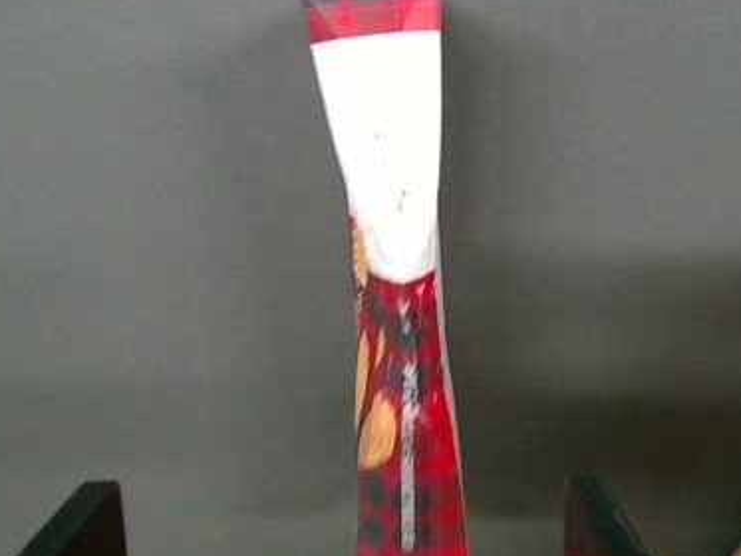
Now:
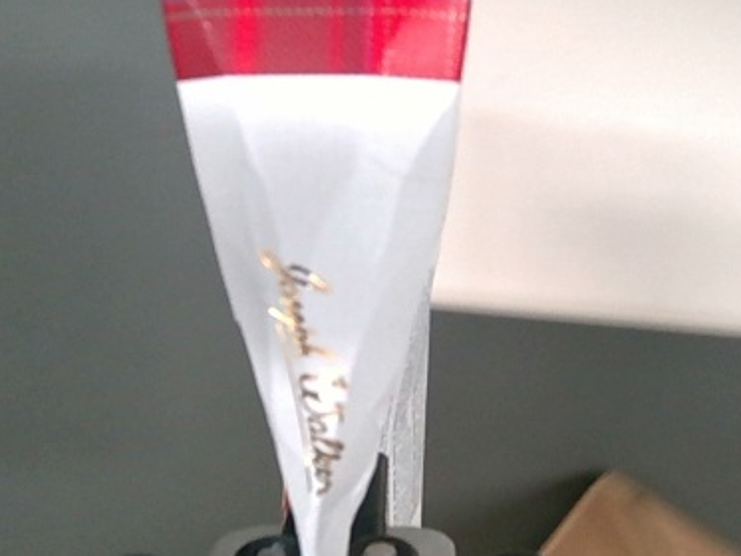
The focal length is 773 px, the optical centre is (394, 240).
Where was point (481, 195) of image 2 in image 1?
out of view
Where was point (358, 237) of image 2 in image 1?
moved
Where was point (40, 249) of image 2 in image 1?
out of view
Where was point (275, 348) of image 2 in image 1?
moved
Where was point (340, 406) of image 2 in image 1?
moved
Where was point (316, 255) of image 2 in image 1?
moved
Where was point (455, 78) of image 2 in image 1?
moved
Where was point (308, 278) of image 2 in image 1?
moved
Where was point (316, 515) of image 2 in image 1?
moved
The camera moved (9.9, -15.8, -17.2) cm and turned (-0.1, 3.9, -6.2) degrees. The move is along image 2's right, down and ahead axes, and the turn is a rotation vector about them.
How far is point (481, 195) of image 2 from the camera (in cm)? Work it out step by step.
Same point in image 1: out of view, so can't triangulate
Depth ~ 46.5 cm
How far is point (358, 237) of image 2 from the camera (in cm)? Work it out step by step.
Same point in image 1: it moved, so can't triangulate
Depth ~ 11.2 cm
